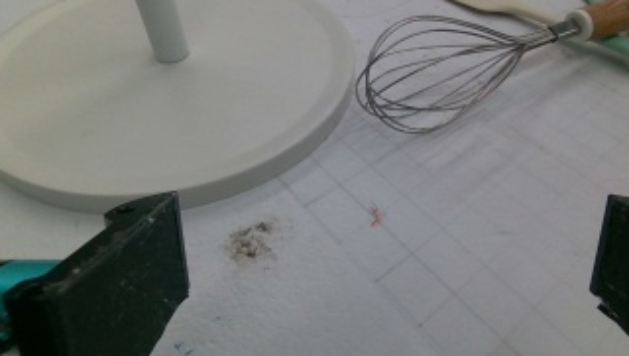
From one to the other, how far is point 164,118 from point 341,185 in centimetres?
9.4

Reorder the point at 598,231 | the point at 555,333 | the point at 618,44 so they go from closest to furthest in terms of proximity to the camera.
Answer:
the point at 555,333 → the point at 598,231 → the point at 618,44

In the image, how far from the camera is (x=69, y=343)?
0.06 meters

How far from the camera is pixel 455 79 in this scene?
25.2 cm

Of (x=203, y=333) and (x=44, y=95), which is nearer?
(x=203, y=333)

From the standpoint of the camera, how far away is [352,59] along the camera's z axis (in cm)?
24.9

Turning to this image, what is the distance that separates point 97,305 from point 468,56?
26.1 centimetres

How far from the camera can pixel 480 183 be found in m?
0.20

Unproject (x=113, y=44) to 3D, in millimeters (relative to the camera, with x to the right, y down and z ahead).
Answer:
(-117, -78, 258)

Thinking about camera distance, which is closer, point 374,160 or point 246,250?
point 246,250

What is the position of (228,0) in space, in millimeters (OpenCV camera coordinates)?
(-56, -118, 291)

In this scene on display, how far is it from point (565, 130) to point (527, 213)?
0.220 ft

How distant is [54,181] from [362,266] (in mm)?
136

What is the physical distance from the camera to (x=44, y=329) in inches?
2.22

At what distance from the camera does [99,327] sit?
2.54 inches

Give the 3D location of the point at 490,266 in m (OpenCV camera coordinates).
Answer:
(0.073, 0.037, 0.171)

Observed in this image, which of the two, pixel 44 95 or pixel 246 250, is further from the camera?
pixel 44 95

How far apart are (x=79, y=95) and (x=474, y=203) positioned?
0.20 m

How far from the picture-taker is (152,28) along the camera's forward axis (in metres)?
0.23

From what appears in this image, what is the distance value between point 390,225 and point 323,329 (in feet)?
0.18

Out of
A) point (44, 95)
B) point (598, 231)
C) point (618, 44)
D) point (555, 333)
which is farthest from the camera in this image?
point (618, 44)

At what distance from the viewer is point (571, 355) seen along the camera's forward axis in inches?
5.77

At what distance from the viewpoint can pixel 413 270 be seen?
171 millimetres
